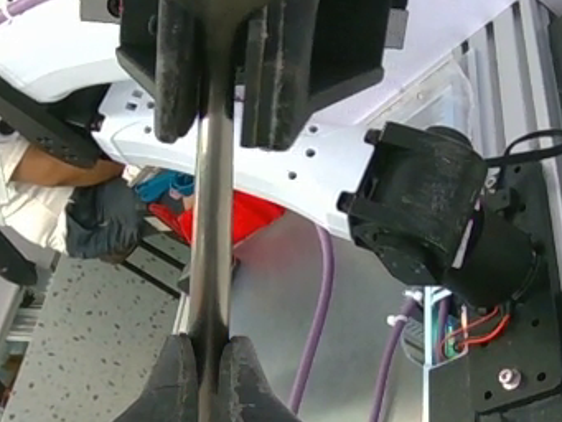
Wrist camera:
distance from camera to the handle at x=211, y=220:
13.1 centimeters.
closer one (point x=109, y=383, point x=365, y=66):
Point x=365, y=66.
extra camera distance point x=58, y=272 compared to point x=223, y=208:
222.6 centimeters.
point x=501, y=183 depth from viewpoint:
57.7 centimeters.
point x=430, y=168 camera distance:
44.6 centimeters.
